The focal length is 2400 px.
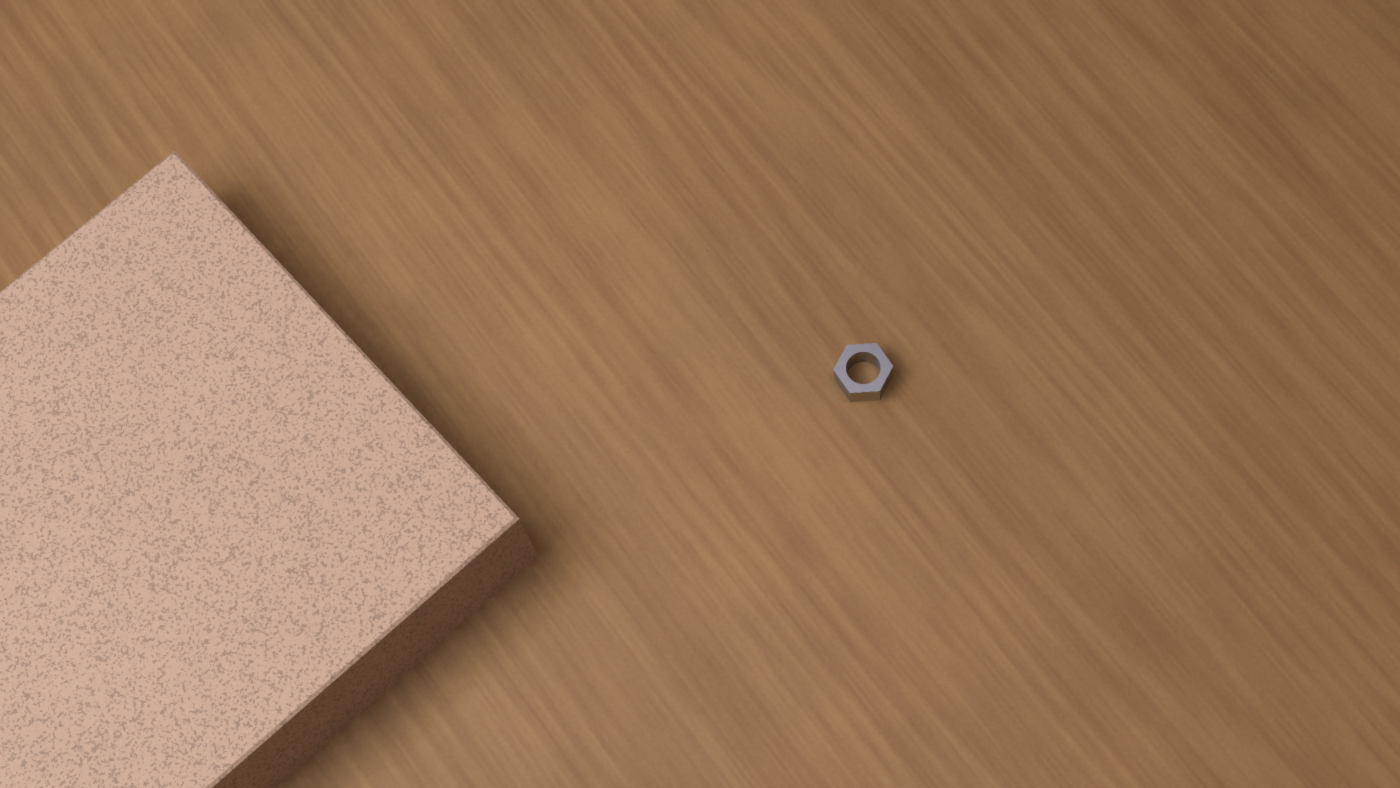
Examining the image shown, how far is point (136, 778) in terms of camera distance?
1.791 feet

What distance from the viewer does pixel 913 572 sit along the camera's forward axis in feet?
1.907

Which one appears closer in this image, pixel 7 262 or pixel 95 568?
pixel 95 568

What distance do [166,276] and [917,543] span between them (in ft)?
0.640

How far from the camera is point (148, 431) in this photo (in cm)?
57.6

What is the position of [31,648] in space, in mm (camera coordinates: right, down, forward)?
(-155, 59, 559)

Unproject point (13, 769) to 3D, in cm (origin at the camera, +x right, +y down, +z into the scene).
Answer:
(-15.7, 8.6, 54.9)

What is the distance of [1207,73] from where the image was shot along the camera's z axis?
0.622 m

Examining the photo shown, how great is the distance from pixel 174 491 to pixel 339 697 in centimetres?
6.3

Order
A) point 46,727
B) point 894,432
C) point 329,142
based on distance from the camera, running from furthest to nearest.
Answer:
1. point 329,142
2. point 894,432
3. point 46,727

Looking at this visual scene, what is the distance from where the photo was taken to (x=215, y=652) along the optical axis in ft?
1.821

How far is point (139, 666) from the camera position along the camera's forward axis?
55.5 cm

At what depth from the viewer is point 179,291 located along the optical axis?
1.931 ft

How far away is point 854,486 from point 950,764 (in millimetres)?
72

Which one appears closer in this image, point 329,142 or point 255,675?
point 255,675

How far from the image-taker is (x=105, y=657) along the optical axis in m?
0.557

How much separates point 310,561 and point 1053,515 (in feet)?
0.585
